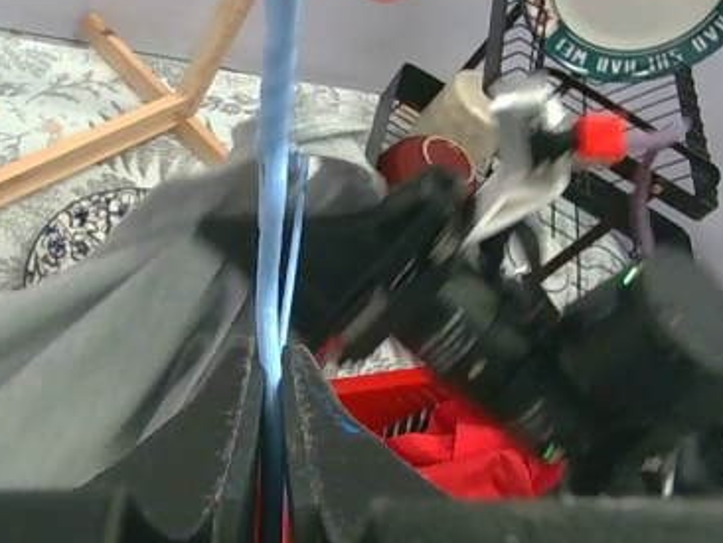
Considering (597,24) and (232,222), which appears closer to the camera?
(232,222)

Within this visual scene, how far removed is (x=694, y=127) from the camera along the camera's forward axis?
0.70m

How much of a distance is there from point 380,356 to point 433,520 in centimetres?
66.8

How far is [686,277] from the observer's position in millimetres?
335

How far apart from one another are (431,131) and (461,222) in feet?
1.66

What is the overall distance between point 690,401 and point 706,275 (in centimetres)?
5.6

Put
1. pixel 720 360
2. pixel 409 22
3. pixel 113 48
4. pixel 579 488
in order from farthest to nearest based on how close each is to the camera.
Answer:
pixel 409 22, pixel 113 48, pixel 579 488, pixel 720 360

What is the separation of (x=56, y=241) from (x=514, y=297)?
1.206ft

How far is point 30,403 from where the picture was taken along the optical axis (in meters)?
0.40

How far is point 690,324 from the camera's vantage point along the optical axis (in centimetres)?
31.8

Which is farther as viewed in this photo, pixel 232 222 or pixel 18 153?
pixel 18 153

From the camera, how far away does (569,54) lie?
2.471 ft

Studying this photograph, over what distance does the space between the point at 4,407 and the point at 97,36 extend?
0.45m

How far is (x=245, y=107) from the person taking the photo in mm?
798

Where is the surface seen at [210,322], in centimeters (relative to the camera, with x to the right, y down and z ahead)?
(-7.9, 2.6, 39.6)

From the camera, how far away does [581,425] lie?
364 mm

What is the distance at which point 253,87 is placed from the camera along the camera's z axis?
82.5cm

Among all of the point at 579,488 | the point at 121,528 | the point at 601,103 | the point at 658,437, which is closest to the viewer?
the point at 121,528

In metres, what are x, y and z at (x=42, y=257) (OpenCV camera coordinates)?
(-0.239, -0.010, 0.559)

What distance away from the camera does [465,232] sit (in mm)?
342

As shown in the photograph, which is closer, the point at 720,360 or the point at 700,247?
the point at 720,360

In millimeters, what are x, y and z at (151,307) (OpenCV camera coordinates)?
(-112, 19, 403)

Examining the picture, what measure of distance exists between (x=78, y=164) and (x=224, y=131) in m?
0.18
